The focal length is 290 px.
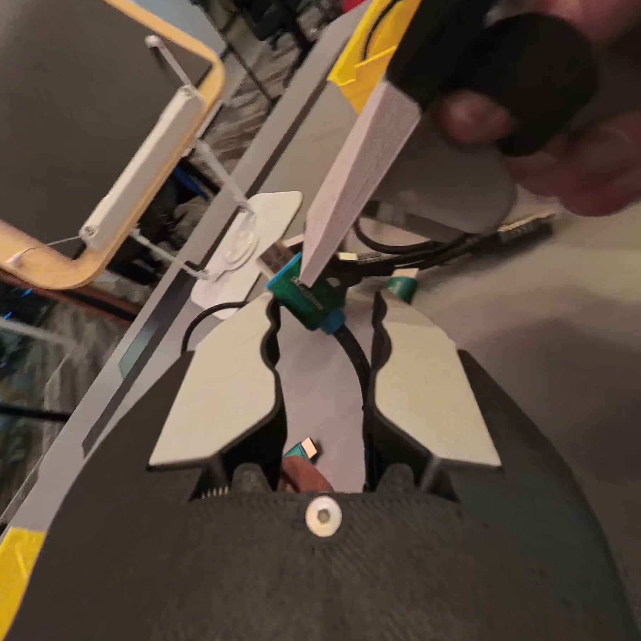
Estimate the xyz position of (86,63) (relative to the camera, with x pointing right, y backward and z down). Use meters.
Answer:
(-0.269, -0.331, -0.296)

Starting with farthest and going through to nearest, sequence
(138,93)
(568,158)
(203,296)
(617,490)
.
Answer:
(203,296)
(138,93)
(617,490)
(568,158)

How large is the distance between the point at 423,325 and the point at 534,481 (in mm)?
54

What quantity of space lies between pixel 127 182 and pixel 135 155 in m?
0.04

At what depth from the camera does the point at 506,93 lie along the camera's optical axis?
0.250 feet

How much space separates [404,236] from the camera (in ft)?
0.93

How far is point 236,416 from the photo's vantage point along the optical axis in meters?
0.07

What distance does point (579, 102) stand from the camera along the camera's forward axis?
0.247ft

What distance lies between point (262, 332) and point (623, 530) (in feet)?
0.62

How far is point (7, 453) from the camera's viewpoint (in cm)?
277.1

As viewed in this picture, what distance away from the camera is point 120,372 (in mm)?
566

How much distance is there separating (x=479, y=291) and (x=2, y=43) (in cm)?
57.7

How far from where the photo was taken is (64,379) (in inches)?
125.50

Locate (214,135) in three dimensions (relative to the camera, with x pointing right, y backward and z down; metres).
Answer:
(-1.433, -3.872, -2.508)

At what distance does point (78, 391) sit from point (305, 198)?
337.2 cm

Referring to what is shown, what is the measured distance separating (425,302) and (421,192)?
15.7 cm

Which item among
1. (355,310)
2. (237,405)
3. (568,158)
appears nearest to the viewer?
(237,405)

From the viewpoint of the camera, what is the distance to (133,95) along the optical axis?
331 millimetres

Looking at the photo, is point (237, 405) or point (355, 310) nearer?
point (237, 405)

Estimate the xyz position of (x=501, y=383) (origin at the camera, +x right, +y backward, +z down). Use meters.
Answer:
(0.117, -0.183, 0.040)

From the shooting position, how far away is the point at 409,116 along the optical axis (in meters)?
0.08

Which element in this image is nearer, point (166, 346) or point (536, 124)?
point (536, 124)

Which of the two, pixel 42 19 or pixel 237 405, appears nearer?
pixel 237 405
